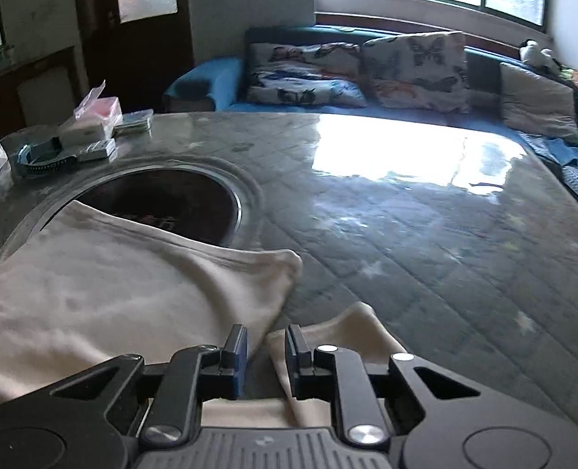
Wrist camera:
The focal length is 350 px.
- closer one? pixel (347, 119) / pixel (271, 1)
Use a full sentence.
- In the depth comparison of pixel (347, 119) and pixel (271, 1), the closer one is pixel (347, 119).
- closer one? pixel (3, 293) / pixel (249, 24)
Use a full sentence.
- In the depth comparison of pixel (3, 293) and pixel (249, 24), the closer one is pixel (3, 293).
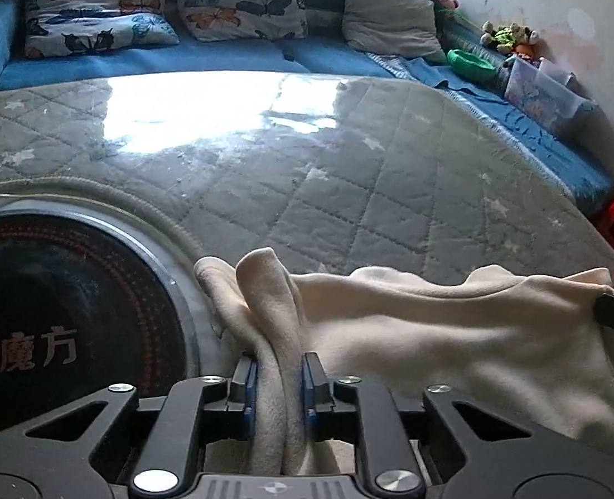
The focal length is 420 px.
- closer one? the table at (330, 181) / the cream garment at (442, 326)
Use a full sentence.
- In the depth comparison of the table at (330, 181) and the cream garment at (442, 326), the closer one is the cream garment.
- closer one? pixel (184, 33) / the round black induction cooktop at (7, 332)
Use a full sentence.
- In the depth comparison of pixel (184, 33) and the round black induction cooktop at (7, 332), the closer one is the round black induction cooktop at (7, 332).
